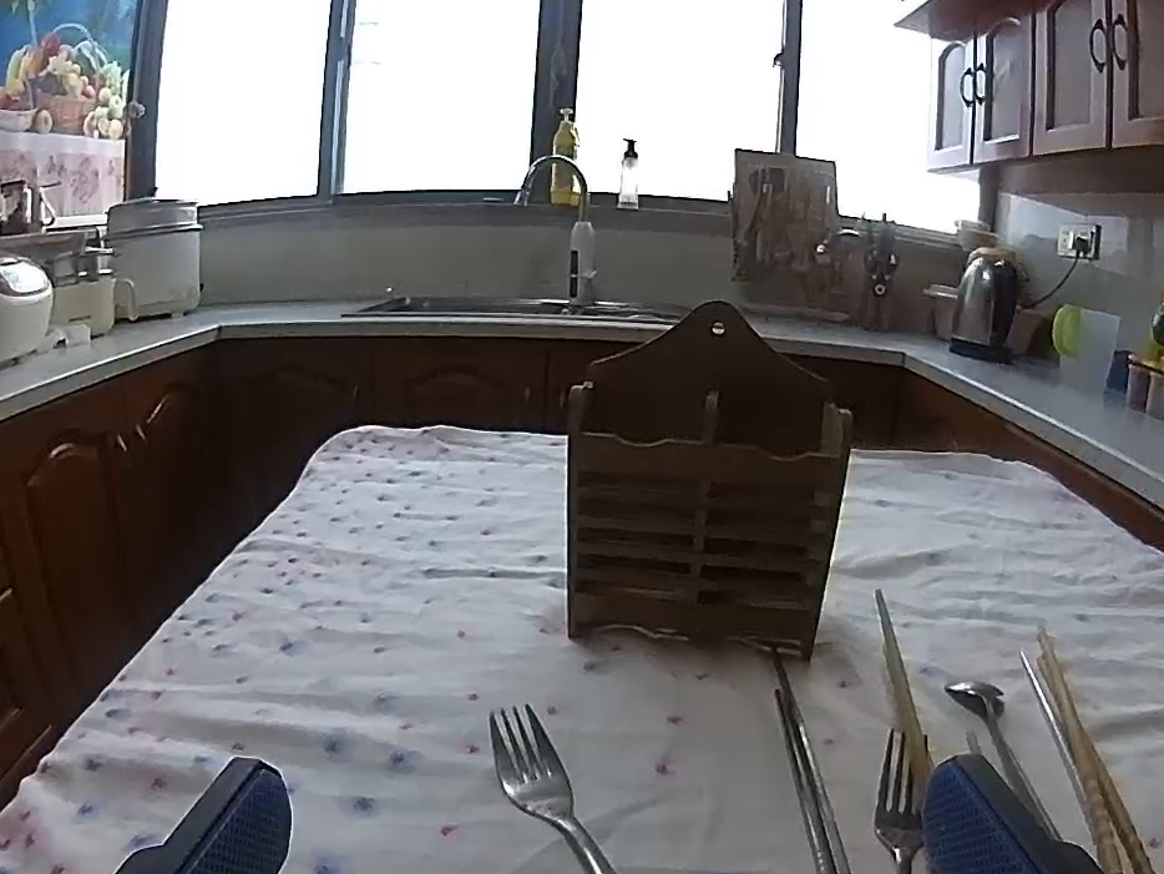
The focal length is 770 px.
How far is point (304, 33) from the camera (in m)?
1.763
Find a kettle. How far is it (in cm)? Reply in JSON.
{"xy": [988, 287], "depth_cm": 141.5}
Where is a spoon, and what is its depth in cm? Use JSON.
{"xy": [982, 698], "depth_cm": 36.8}
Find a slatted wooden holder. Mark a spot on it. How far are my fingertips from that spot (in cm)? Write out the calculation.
Where the fingertips would meet: at (608, 740), depth ≈ 13.1 cm
Slatted wooden holder: at (706, 445), depth ≈ 38.0 cm
Forward = object depth − fingertip depth = 38.0 − 13.1 = 24.9 cm
Right of the fingertips ≈ 4.8 cm
Down from the fingertips ≈ -8.2 cm
Distance = √(forward² + right² + down²) = √(24.9² + 4.8² + (-8.2)²) = 26.7 cm
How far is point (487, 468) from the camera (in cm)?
68.9
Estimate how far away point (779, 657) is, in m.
0.413
